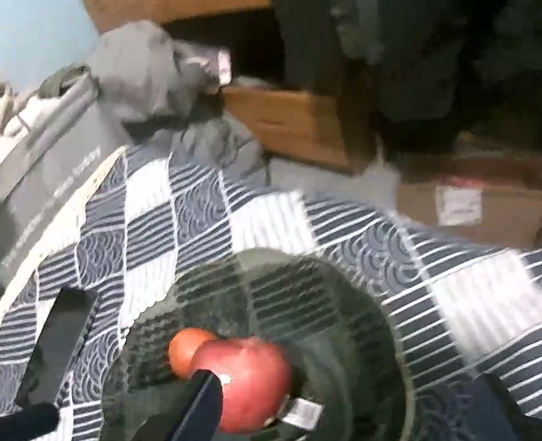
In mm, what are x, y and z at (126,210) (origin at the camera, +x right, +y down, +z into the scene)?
(-189, -17, 485)

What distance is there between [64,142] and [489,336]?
23.00 inches

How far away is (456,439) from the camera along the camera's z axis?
0.195m

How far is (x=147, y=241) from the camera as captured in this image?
44.3cm

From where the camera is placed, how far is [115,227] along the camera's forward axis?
475 mm

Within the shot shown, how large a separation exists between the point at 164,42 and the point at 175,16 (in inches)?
3.70

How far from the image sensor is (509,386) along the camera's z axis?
20.3 cm

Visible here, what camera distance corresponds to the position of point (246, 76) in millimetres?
943

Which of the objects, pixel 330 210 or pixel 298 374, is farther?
pixel 330 210

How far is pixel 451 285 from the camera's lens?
0.262 meters

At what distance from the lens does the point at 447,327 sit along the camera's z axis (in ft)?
0.827

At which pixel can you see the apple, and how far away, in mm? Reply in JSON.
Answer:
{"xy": [253, 384], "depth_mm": 239}

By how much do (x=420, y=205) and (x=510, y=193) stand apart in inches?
6.19

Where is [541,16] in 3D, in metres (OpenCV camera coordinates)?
(0.318, -0.277, 0.358)

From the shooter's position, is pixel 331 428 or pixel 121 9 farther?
pixel 121 9

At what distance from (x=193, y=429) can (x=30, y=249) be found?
1.764 ft

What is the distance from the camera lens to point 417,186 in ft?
2.082

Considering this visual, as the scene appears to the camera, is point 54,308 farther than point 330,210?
Yes
